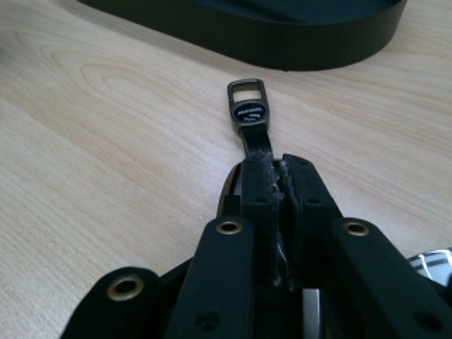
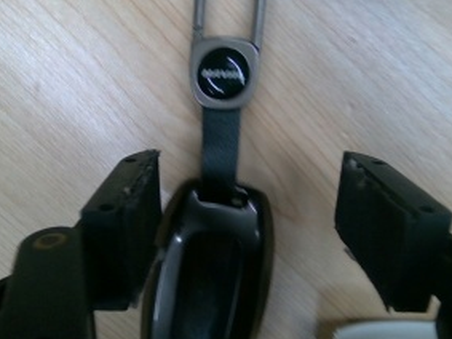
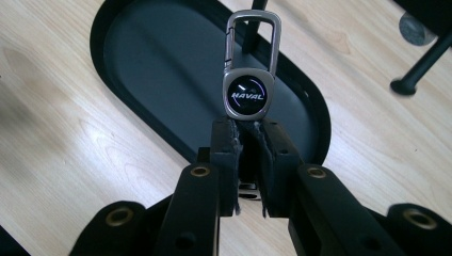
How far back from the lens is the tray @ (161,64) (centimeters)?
27.7 cm.

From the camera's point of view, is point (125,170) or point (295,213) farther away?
Point (125,170).

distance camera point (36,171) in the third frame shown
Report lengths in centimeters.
26.1 cm.

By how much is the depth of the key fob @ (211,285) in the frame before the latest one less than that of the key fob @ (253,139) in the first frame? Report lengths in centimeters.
2.9 cm.

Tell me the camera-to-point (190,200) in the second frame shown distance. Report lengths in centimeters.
9.6 cm.

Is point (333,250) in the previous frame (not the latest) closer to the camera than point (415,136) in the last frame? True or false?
True.

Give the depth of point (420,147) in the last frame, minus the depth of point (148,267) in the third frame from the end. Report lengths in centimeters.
15.9 cm.

